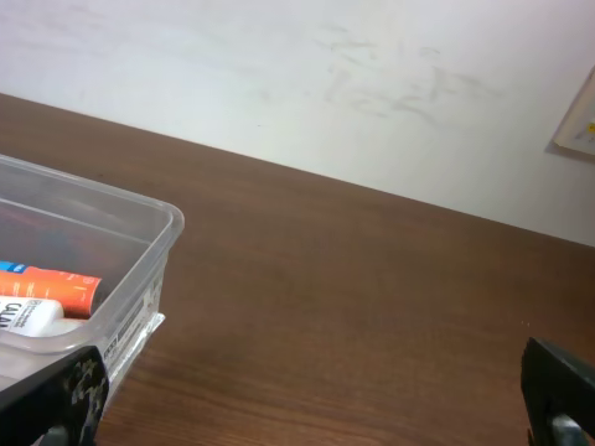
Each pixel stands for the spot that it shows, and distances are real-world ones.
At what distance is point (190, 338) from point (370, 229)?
0.29 m

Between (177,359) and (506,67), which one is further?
(506,67)

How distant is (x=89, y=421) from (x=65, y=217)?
0.23m

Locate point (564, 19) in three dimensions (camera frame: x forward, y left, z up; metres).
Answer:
(0.505, -0.340, 0.259)

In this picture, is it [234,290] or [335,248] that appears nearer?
[234,290]

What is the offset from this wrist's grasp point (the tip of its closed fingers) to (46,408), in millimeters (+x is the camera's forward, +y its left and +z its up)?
(-26, 43, 2)

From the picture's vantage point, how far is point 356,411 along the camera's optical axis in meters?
0.28

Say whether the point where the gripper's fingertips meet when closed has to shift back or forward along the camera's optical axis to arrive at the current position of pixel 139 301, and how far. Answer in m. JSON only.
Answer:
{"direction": "forward", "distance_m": 0.133}

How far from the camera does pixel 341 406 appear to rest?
28.5 centimetres

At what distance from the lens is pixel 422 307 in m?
0.41

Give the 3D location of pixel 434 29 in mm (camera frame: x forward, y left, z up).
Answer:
(522, -179, 254)

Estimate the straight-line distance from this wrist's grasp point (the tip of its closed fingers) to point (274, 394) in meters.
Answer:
0.20

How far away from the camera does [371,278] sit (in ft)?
1.41

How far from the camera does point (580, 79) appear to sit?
538 mm

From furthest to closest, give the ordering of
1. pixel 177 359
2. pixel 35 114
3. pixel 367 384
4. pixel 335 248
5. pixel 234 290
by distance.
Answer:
pixel 35 114 > pixel 335 248 > pixel 234 290 > pixel 367 384 > pixel 177 359

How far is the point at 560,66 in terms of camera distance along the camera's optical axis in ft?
1.74

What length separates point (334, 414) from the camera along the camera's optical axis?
0.28 metres

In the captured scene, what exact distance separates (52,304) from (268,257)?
7.97 inches

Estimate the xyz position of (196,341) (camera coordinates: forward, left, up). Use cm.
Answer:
(30.3, 7.6, -8.9)

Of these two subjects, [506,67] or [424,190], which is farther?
[424,190]

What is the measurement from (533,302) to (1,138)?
672mm

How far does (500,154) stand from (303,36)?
1.097 feet

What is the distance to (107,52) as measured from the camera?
0.57 m

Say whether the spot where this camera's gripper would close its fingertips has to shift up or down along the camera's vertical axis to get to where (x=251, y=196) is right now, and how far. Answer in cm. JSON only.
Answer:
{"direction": "up", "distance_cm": 6.9}

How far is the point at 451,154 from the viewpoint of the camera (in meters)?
0.60

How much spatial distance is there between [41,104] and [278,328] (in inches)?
21.01

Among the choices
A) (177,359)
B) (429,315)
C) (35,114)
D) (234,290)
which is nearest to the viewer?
(177,359)
